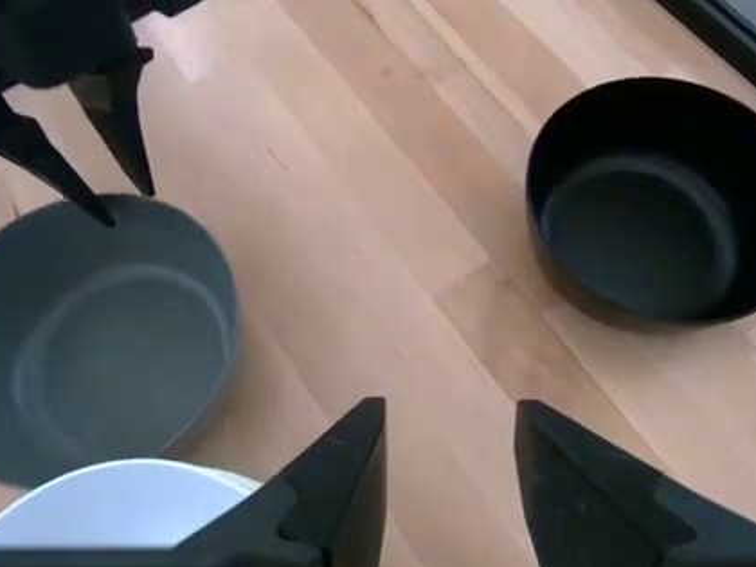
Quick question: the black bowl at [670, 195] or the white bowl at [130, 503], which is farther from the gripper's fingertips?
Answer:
the black bowl
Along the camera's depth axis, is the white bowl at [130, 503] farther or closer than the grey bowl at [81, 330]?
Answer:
closer
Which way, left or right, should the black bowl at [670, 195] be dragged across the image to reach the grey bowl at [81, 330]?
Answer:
left
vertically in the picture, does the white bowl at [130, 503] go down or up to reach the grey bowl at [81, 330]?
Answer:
up
